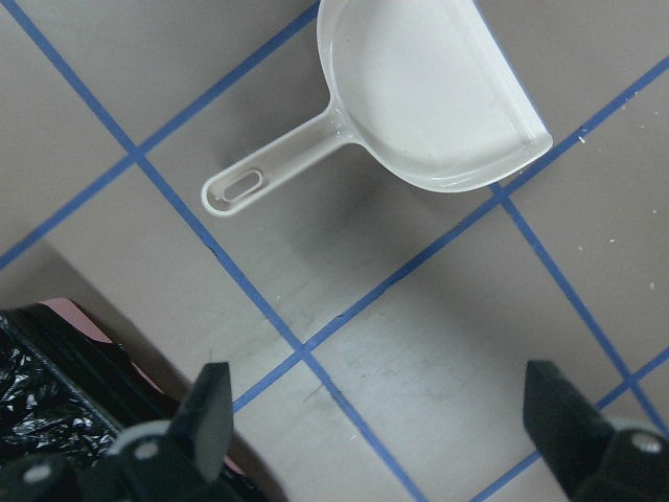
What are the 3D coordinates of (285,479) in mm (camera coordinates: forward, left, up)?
(490, 57, -231)

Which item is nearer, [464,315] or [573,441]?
[573,441]

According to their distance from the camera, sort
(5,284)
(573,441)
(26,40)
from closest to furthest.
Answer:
(573,441) < (26,40) < (5,284)

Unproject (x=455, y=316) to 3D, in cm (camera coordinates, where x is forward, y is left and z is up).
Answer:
(48.0, -11.0, -6.6)

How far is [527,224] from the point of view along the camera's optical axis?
0.473 meters

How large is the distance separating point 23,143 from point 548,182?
0.482 metres

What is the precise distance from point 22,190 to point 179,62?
182 millimetres

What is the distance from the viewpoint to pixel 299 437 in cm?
48.5

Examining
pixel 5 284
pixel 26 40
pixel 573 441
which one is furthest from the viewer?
pixel 5 284

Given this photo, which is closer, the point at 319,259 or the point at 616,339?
the point at 319,259

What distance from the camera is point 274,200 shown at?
0.453 m

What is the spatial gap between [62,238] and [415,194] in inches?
12.88

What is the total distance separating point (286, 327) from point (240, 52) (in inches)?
10.04

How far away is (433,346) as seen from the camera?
1.582ft

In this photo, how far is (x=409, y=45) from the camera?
1.443 ft

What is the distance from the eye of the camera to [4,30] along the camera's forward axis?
41.7 centimetres

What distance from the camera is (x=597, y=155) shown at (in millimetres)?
468

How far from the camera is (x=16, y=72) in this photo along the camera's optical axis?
0.422 m

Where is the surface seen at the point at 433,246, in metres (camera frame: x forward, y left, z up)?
(0.469, -0.087, 0.003)

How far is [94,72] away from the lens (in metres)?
0.427

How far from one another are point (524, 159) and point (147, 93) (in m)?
0.346

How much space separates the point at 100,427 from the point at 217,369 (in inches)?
15.86
